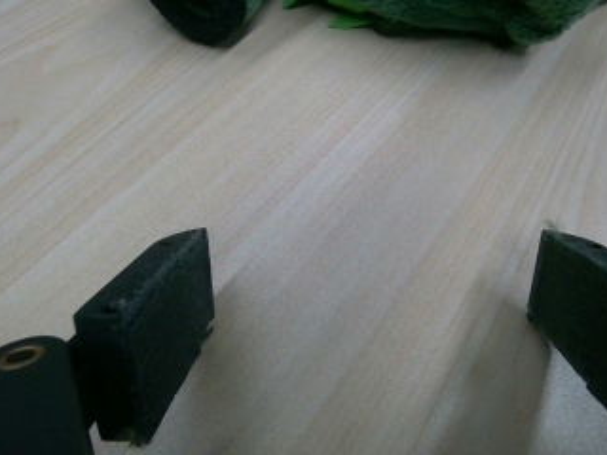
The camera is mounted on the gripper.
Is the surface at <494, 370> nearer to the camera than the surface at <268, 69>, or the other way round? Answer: the surface at <494, 370>
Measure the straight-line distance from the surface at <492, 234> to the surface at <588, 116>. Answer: 5.9 cm
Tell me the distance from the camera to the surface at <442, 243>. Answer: 11.0 cm
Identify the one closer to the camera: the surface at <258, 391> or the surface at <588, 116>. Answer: the surface at <258, 391>
